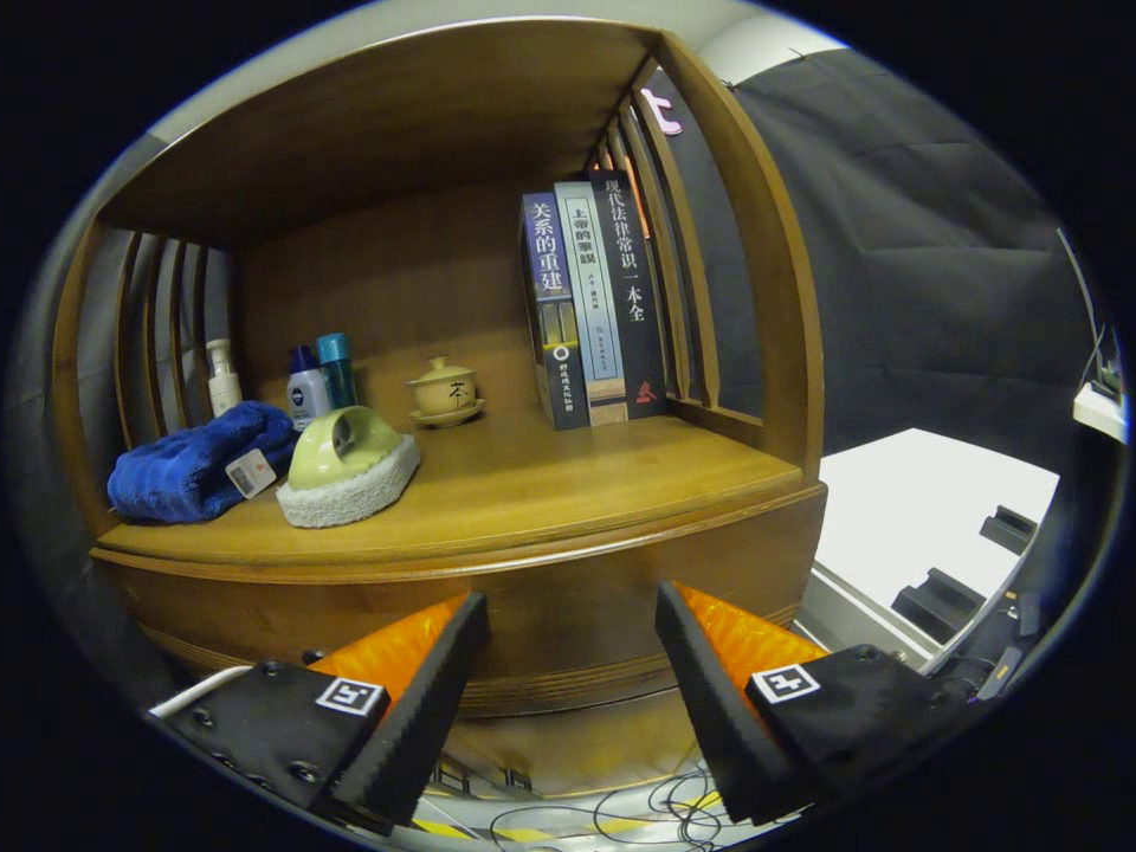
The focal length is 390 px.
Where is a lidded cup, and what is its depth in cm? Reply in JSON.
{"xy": [444, 391], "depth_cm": 41.5}
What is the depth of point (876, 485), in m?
0.401
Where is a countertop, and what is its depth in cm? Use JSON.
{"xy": [553, 485], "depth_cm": 21.0}
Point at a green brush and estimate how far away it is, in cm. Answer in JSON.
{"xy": [349, 468], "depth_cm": 19.2}
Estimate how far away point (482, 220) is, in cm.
44.8
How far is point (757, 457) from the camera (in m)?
0.201
